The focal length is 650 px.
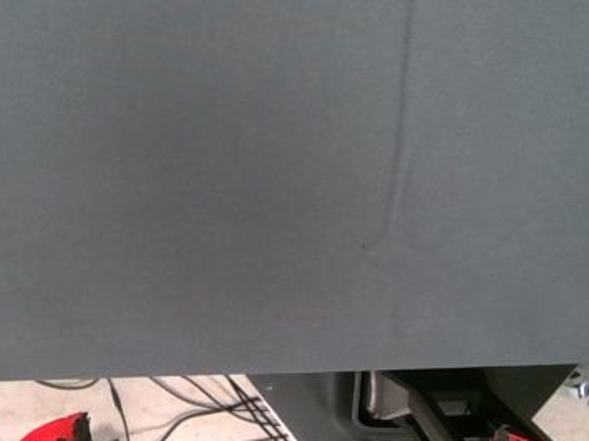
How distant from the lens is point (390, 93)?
0.25 metres

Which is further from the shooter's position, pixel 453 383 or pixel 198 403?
pixel 198 403

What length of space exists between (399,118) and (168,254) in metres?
0.11

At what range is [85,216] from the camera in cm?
25.5

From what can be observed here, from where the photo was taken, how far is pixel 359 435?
103.2cm

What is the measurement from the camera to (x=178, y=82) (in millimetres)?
240

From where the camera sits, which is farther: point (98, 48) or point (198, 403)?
point (198, 403)

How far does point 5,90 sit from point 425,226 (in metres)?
0.17

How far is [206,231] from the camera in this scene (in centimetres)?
26.5

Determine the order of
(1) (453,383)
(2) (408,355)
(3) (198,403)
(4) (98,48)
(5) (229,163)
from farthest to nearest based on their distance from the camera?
1. (3) (198,403)
2. (1) (453,383)
3. (2) (408,355)
4. (5) (229,163)
5. (4) (98,48)

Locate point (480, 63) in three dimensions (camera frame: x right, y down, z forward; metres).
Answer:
(0.067, -0.057, 0.252)

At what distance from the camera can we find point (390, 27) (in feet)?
0.80

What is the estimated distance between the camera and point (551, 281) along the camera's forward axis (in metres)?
0.29

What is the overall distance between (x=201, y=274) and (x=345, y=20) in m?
0.11

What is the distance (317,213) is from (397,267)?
0.144 ft

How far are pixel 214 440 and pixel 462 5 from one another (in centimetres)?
134.2

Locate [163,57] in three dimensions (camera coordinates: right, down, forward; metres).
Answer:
(-0.047, -0.058, 0.236)

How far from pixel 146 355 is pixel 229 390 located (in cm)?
113.9

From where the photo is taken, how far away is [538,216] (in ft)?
0.92

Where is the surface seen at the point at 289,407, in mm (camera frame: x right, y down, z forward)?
(-8, 297, 1011)

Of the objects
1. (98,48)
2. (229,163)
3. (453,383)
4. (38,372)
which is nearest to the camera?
(98,48)

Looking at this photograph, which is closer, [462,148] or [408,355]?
[462,148]

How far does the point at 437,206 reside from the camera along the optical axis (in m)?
0.27
